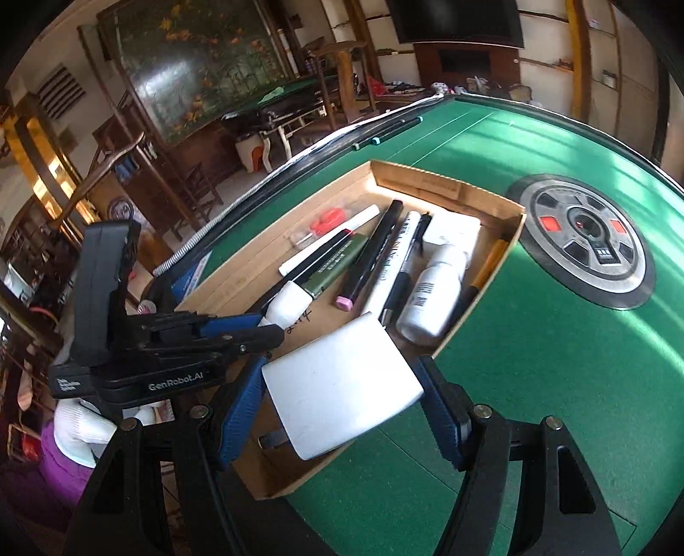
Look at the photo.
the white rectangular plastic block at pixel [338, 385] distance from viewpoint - 4 inches
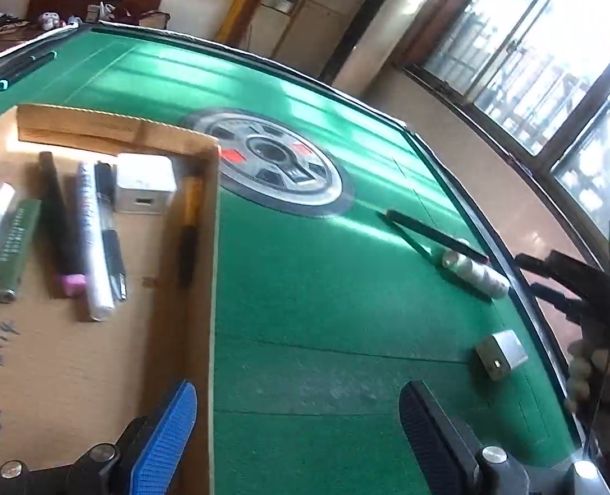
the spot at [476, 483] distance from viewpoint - 2 inches
